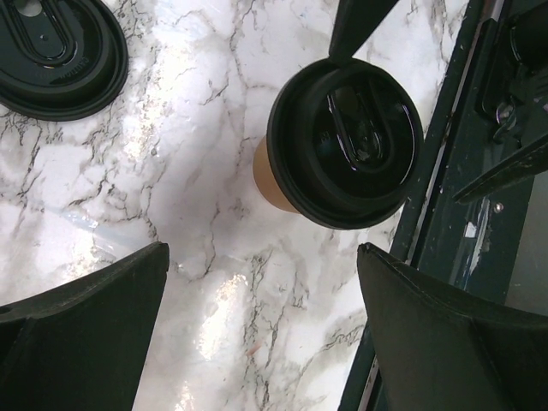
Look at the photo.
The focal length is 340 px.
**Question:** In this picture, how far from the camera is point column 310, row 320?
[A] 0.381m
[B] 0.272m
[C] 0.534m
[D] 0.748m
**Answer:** [B] 0.272m

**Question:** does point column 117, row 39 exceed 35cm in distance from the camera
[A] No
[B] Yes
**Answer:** [A] No

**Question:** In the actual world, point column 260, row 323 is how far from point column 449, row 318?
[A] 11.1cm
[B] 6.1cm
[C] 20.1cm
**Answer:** [C] 20.1cm

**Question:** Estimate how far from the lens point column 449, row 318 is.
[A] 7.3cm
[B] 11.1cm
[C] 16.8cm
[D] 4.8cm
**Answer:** [A] 7.3cm

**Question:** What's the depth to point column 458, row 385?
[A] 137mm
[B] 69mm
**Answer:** [B] 69mm

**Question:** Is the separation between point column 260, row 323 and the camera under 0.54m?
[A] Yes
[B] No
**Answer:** [A] Yes

